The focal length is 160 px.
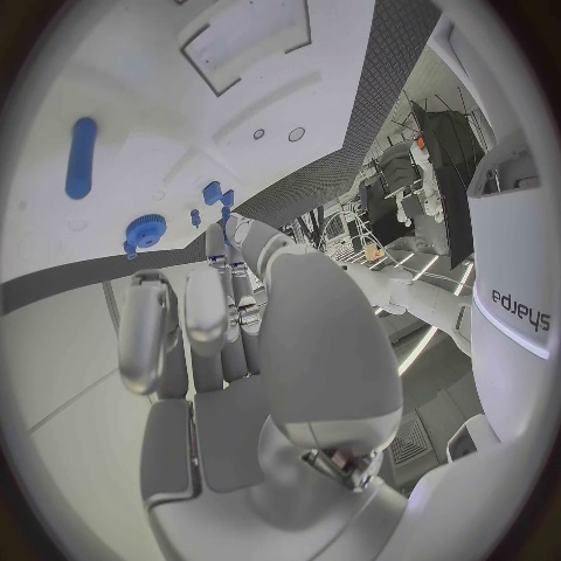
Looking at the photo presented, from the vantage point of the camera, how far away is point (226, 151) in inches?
5.57

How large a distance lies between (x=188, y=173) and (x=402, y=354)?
3.450 meters

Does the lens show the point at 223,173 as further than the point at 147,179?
Yes

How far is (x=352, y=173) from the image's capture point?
0.378 metres

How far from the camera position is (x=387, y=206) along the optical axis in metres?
2.049

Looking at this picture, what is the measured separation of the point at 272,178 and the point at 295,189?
12.1 centimetres

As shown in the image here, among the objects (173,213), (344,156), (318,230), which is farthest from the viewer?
(318,230)

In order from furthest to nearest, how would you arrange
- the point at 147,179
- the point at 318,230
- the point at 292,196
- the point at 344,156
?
the point at 318,230
the point at 292,196
the point at 344,156
the point at 147,179

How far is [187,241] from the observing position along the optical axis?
317 mm

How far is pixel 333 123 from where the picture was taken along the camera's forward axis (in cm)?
16.1

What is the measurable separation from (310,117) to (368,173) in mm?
2382

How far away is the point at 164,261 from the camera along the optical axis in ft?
1.174

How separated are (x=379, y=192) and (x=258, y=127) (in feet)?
8.543

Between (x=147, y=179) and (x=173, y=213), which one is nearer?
(x=147, y=179)

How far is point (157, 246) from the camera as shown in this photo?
0.827ft

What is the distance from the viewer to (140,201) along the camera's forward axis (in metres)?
0.134

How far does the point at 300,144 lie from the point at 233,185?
0.348 ft

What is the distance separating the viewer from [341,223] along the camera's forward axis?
2338 mm

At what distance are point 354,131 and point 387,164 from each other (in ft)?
5.473

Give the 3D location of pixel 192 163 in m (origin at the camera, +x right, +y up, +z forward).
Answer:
(-0.087, 0.097, 0.133)

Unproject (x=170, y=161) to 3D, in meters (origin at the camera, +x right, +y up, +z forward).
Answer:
(-0.102, 0.091, 0.115)

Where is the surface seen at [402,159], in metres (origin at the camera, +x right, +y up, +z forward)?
(1.273, 0.969, 1.096)

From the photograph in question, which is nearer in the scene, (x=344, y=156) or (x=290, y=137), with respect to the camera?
(x=290, y=137)
